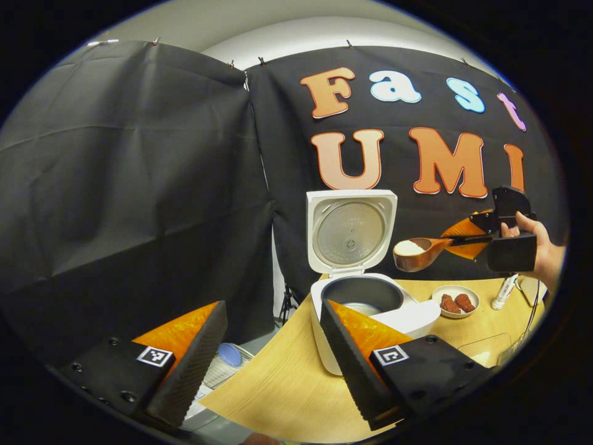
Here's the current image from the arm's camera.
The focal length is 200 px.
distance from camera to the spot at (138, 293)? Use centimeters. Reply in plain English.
The distance between the lens and the spot at (138, 293) is 41.8 centimeters.
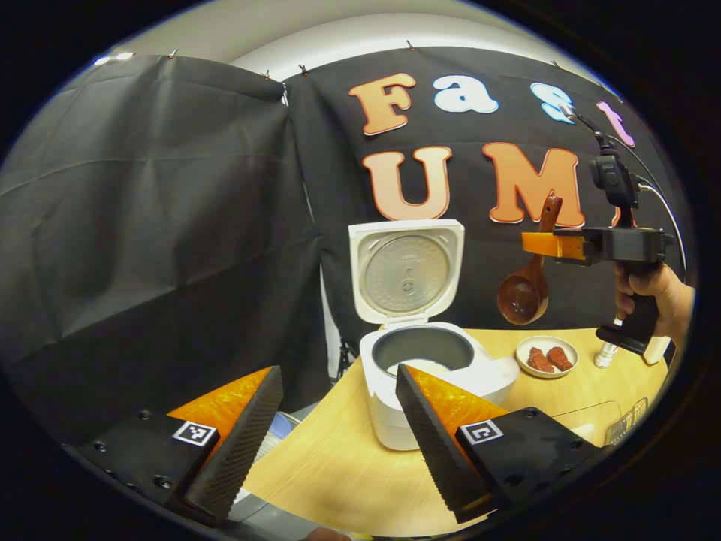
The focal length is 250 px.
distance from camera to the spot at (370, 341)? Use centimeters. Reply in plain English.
The distance between the lens and the spot at (370, 341) is 49.9 centimeters.
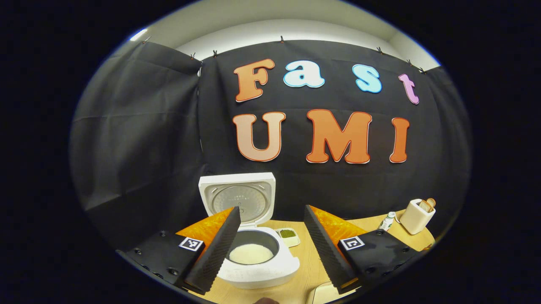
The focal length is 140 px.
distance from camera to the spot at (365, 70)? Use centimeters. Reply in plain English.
The distance between the lens and the spot at (365, 70) is 50.7 centimeters.
